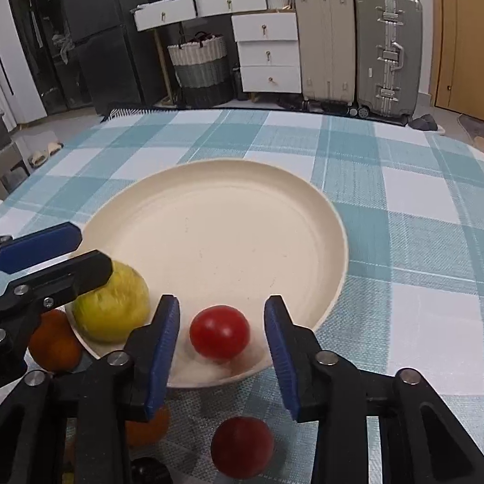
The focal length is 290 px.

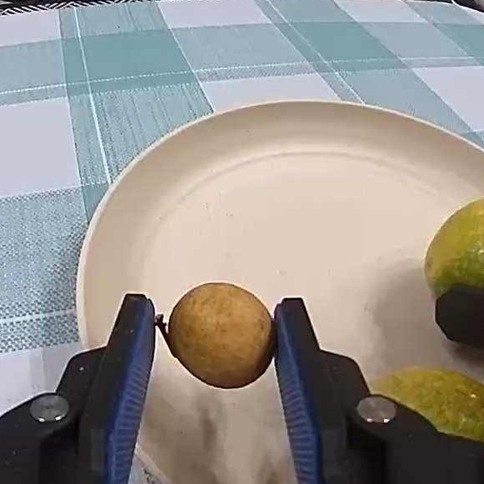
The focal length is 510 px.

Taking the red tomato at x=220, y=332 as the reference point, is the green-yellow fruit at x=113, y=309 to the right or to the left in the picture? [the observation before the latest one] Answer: left
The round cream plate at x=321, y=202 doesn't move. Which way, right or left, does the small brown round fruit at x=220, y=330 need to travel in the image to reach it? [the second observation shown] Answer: right
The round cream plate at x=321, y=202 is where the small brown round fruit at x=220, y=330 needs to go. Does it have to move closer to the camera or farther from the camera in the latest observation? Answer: farther
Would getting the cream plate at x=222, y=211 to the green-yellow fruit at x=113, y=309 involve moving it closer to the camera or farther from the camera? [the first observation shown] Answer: closer
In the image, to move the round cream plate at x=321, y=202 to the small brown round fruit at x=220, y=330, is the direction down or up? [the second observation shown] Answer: down
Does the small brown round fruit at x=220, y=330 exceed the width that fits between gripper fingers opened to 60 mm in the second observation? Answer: no
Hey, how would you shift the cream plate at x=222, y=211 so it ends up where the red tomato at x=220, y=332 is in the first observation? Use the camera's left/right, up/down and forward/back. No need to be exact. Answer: left 1 mm, then down 67 mm, then back 104 mm
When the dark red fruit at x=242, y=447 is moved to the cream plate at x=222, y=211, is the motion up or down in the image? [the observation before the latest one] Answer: up
